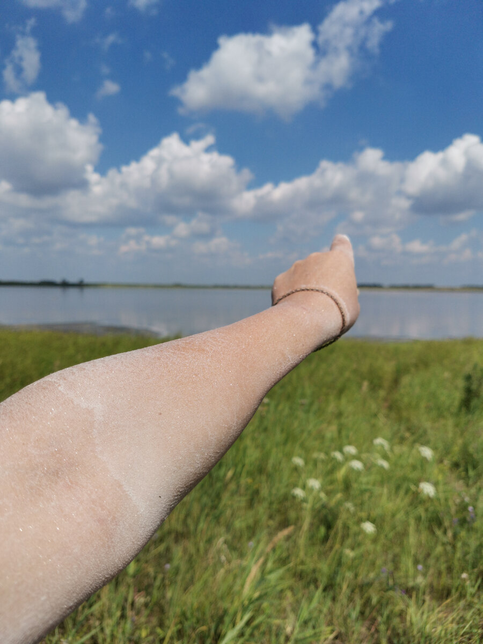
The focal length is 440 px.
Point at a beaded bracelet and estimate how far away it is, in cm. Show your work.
Pixel: (328, 295)
Edge pixels: (294, 288), (343, 330)
Size in the image = √((343 − 294)² + (330 − 288)²) = 65 px
True size ≈ 6.0 cm
Depth = focal length × true size ÷ size in the image = 440 × 6.0 ÷ 65 = 40.6 cm
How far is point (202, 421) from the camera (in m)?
0.274
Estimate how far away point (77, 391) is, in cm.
25.6
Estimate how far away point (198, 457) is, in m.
0.274
